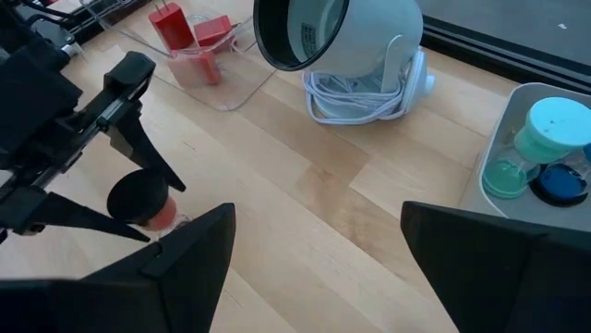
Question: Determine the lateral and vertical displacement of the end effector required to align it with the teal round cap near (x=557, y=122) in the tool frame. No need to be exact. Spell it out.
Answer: Right: eighteen centimetres and up: one centimetre.

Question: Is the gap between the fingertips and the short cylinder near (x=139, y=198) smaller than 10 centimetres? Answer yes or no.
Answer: No.

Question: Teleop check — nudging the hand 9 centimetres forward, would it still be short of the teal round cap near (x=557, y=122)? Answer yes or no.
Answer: Yes.

